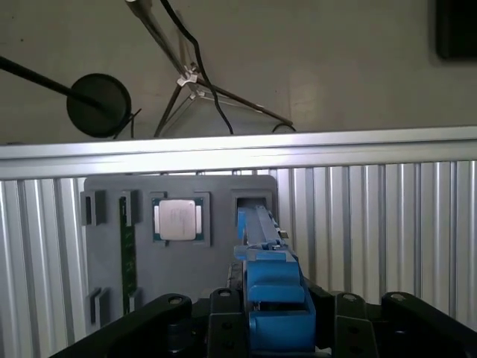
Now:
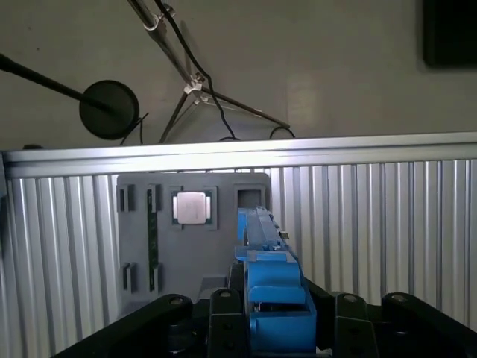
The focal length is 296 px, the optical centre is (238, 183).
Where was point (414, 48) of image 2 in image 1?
[426, 39]
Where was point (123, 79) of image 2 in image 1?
[114, 73]
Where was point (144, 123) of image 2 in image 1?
[137, 120]
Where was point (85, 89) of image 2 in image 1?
[73, 83]
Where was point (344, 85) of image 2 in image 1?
[351, 79]
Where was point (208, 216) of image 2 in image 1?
[198, 230]
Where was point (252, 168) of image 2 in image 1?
[254, 170]
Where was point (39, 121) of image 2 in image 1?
[24, 117]
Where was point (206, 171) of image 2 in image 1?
[197, 174]
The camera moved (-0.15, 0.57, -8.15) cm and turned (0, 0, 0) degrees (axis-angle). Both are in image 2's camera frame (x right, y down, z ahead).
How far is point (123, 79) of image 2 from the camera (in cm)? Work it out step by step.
Match in image 1: (114, 73)
Lens distortion: small
Corrected for the turn = (114, 73) rotated by (0, 0, 0) degrees = (114, 73)
Shift in x = 114 - 123 = -9 px, too small to triangulate
Depth ≈ 118.0 cm
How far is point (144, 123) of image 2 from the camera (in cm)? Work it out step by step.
Match in image 1: (137, 120)
Lens distortion: small
Corrected for the turn = (137, 120) rotated by (0, 0, 0) degrees = (137, 120)
Shift in x = 137 - 144 = -7 px, too small to triangulate
Depth ≈ 118.1 cm
